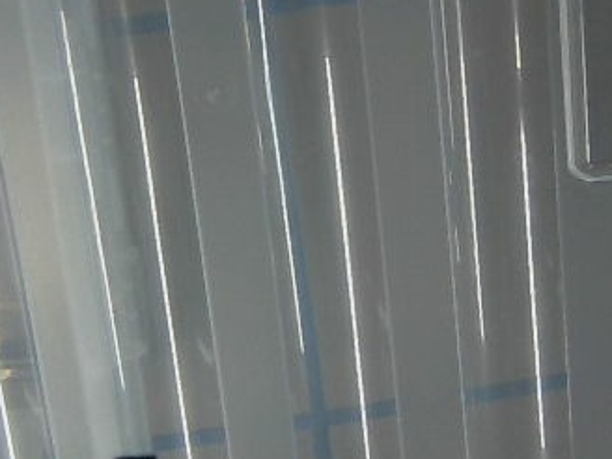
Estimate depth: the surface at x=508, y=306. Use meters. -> 0.503m
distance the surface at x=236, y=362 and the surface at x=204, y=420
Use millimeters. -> 40mm
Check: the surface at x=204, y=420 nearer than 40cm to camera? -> no
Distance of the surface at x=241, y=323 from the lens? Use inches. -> 19.8in
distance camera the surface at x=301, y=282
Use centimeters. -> 49.6cm
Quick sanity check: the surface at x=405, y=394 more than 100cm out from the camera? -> no
